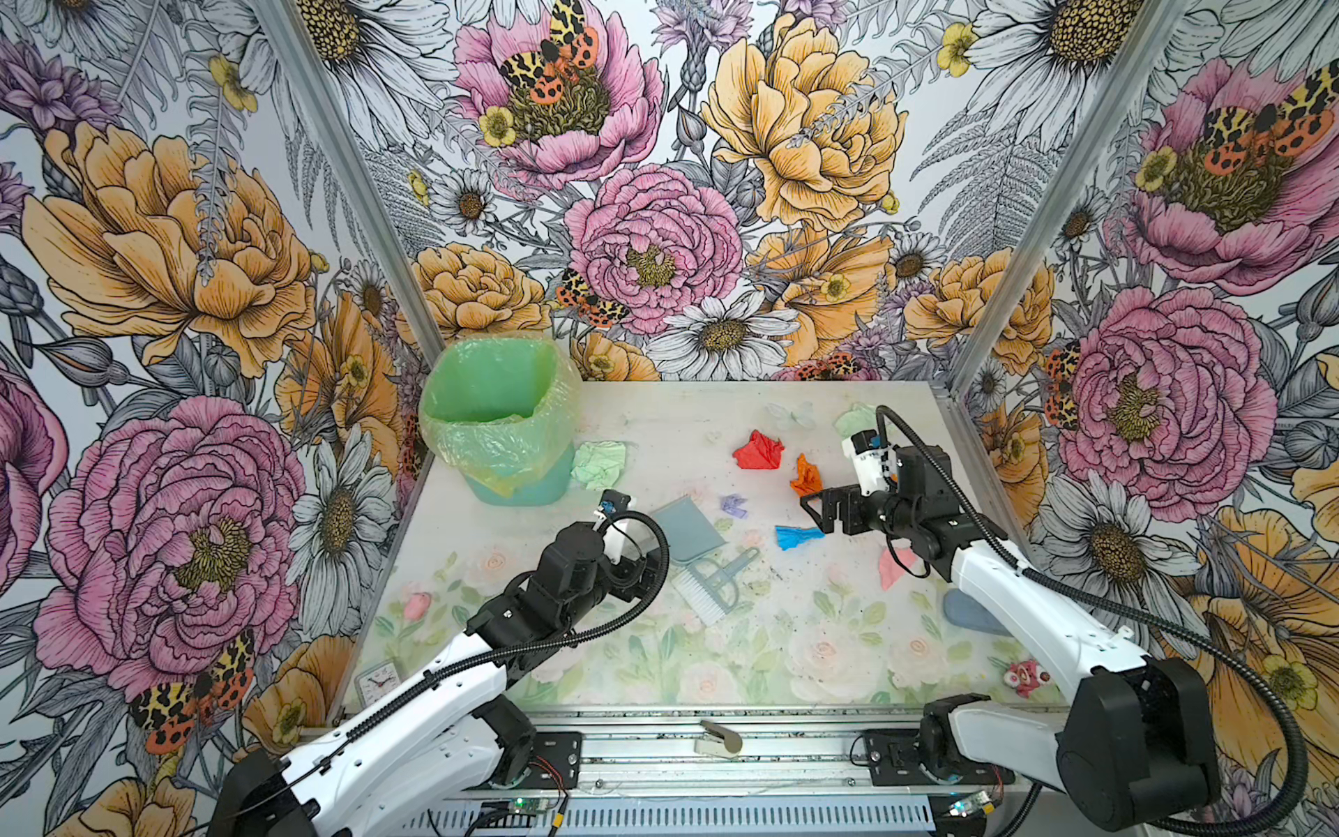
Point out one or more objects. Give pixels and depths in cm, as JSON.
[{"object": "beige clip on rail", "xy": [722, 741], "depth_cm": 75.4}]
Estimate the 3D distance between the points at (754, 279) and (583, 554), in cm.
69.7
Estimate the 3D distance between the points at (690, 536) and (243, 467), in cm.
66.8
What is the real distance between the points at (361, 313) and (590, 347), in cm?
44.2
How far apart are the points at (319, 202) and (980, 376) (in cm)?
131.5
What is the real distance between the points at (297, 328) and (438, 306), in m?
0.351
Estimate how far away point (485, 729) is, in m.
0.639
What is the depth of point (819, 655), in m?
0.852
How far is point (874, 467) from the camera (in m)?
0.767
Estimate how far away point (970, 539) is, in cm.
58.8
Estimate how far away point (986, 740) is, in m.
0.599
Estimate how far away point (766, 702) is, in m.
0.810
